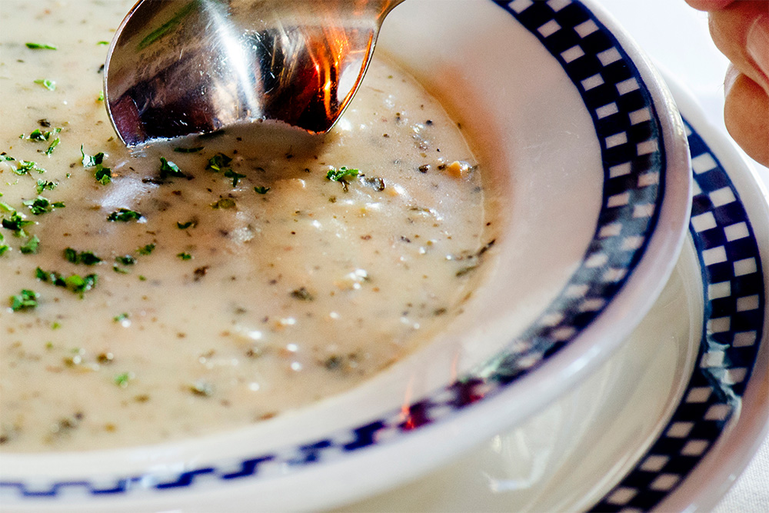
Length of the chopped parsley at [68, 281]? I'd put the chopped parsley at [68, 281] at 10 mm.
depth of the chopped parsley at [68, 281] It's 194 mm away.
